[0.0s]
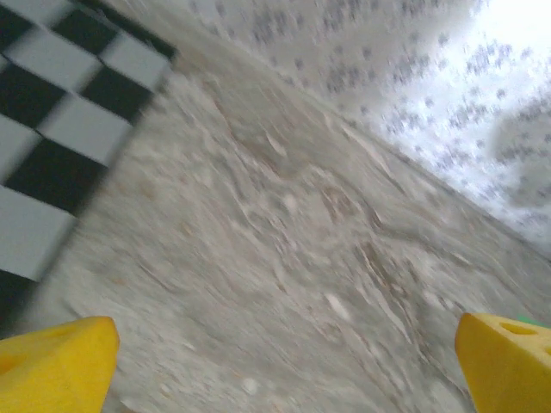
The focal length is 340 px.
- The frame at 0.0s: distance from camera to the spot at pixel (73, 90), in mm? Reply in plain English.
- Roughly 224 mm from the viewpoint.
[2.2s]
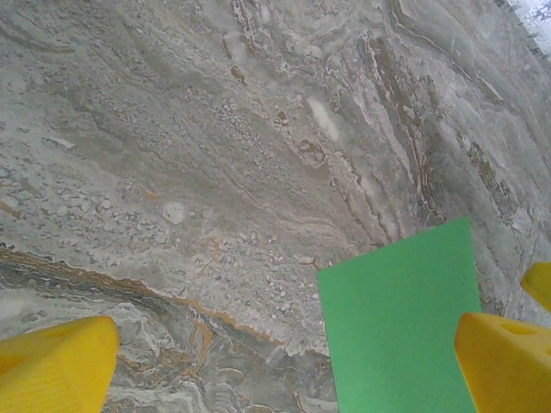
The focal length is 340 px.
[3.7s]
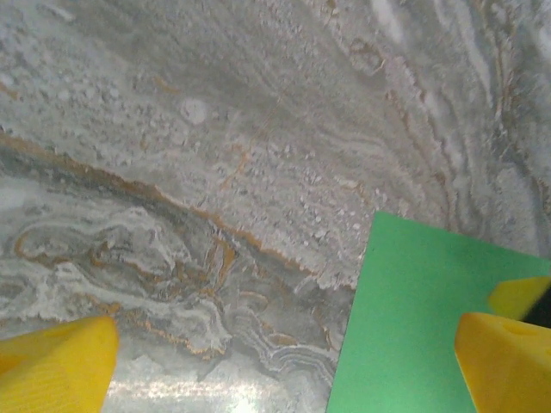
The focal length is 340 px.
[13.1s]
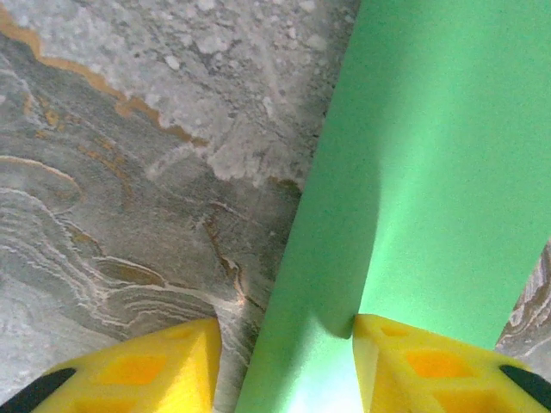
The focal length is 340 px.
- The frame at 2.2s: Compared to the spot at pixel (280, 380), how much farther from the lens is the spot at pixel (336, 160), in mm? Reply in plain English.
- 35 mm more distance.
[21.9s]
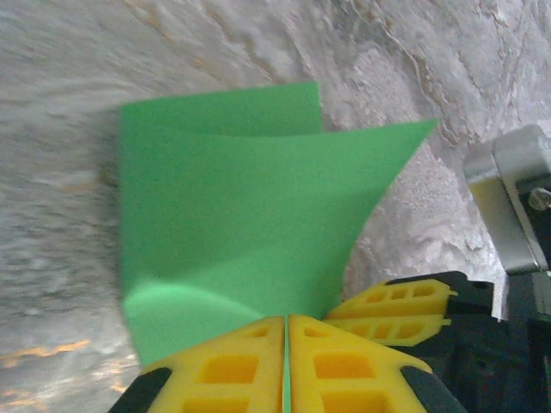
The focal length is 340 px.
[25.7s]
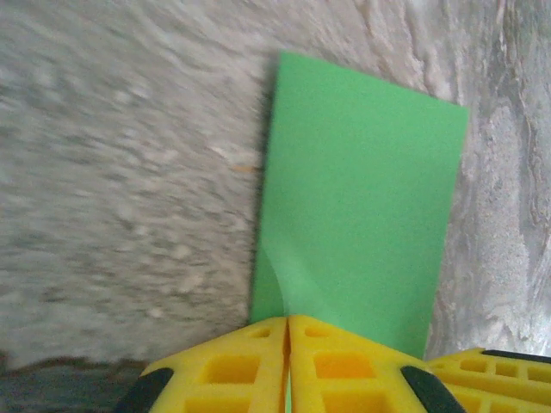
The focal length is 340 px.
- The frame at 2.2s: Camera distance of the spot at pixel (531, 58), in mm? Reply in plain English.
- Roughly 442 mm.
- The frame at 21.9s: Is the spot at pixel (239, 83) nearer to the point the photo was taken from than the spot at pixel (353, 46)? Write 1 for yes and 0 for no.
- 1
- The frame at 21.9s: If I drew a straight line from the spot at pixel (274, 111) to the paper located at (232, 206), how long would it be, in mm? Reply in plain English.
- I get 42 mm.
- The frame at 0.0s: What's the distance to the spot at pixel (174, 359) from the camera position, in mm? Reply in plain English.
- That's 225 mm.
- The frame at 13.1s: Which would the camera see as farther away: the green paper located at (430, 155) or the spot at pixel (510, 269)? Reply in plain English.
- The spot at pixel (510, 269) is the farther one.
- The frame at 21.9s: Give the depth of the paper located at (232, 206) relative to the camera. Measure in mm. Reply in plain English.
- Depth: 121 mm.
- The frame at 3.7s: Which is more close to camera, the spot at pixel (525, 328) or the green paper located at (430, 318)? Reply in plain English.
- I'd say the spot at pixel (525, 328).
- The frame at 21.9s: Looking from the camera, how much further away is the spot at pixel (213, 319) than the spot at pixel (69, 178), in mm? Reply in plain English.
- The gap is 36 mm.
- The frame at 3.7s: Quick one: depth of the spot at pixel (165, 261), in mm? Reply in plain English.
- It's roughly 137 mm from the lens.
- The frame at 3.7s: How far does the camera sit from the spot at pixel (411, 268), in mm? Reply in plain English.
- It's roughly 201 mm from the lens.
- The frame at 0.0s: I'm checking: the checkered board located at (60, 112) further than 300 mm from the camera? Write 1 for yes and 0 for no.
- 0
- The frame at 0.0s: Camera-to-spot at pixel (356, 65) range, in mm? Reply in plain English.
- Close to 425 mm.
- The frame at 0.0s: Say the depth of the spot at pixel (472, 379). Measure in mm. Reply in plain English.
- It's 86 mm away.
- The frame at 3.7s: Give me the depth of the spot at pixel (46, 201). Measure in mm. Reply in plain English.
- I'd estimate 117 mm.
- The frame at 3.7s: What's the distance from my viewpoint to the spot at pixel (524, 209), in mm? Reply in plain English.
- It's 249 mm away.
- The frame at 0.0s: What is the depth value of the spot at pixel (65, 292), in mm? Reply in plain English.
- Roughly 207 mm from the viewpoint.
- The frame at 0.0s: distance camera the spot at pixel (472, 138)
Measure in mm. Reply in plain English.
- 488 mm or so.
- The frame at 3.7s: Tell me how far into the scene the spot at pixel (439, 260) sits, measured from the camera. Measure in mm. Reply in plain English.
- Estimated at 212 mm.
